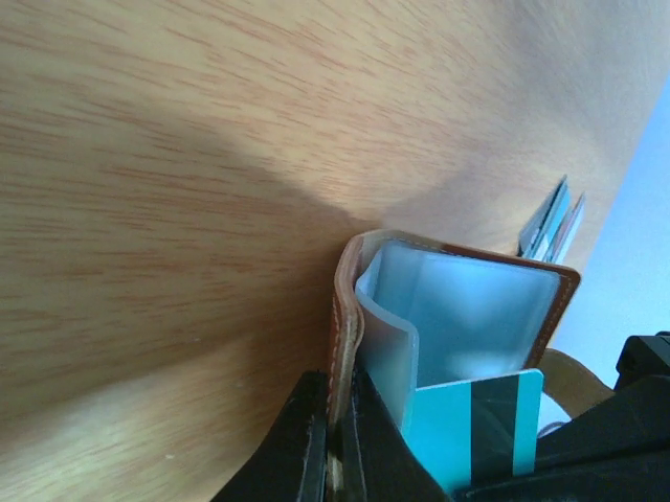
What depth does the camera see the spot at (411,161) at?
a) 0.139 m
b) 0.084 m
a
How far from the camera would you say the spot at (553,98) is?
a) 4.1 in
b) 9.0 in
b
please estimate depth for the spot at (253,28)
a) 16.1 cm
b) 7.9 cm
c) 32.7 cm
b
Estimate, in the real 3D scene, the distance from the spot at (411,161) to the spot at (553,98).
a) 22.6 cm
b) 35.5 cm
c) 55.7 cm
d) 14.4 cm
d
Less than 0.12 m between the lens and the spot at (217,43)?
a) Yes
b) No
a
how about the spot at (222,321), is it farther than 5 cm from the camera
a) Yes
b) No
a
